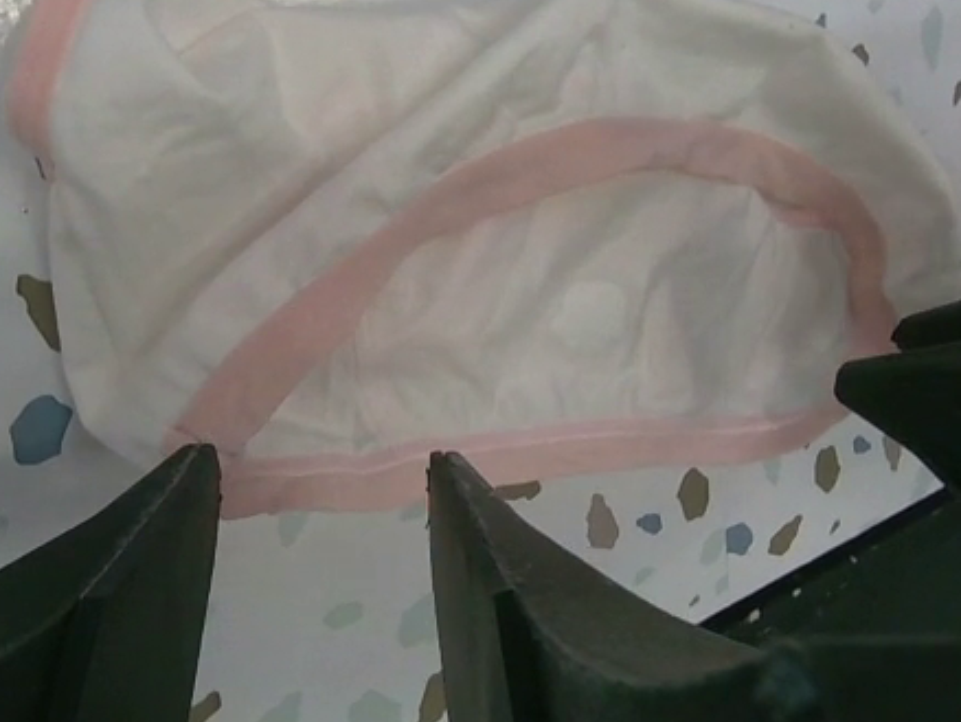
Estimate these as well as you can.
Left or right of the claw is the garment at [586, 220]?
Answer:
Right for the garment at [586, 220].
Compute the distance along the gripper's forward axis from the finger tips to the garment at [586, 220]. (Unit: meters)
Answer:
Looks like 0.093 meters.
